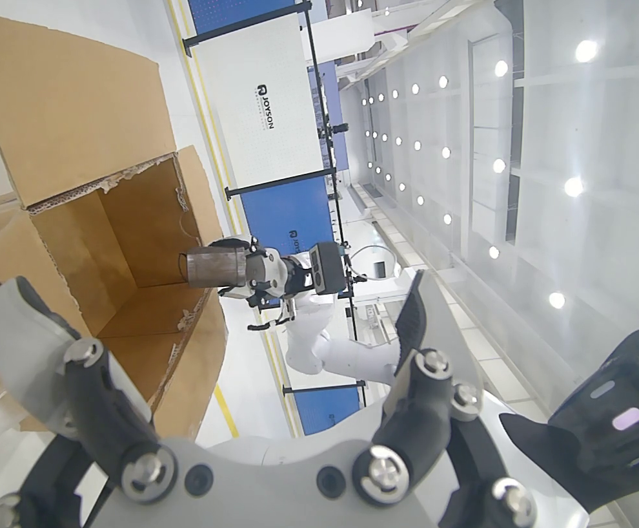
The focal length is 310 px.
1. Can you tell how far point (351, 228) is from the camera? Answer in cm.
It's 767.4 cm away.
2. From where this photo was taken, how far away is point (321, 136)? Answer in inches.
The camera is 120.8 in from point (321, 136).
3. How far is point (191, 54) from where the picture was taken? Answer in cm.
Its depth is about 261.1 cm.
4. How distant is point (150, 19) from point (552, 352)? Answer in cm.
approx 672.2 cm
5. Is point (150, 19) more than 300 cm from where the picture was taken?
no
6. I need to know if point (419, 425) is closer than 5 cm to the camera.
no
